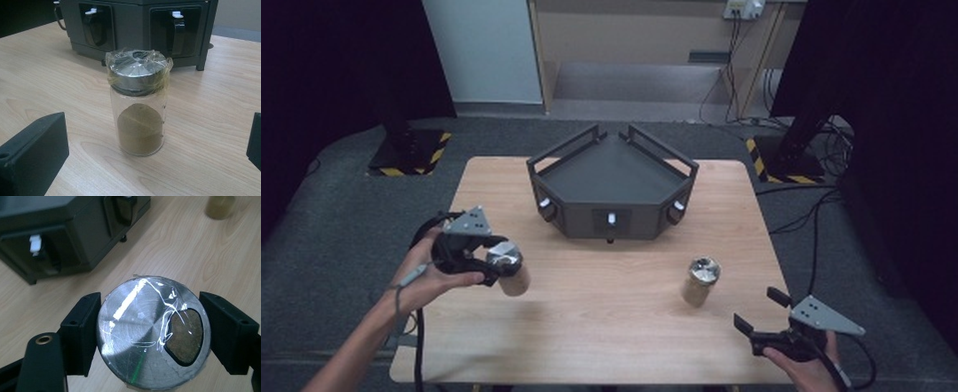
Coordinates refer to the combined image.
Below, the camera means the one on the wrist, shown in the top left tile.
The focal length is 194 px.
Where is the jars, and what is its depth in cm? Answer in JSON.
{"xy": [140, 124], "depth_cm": 21.1}
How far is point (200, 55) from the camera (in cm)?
38.5
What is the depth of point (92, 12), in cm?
37.0
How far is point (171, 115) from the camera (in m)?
0.303
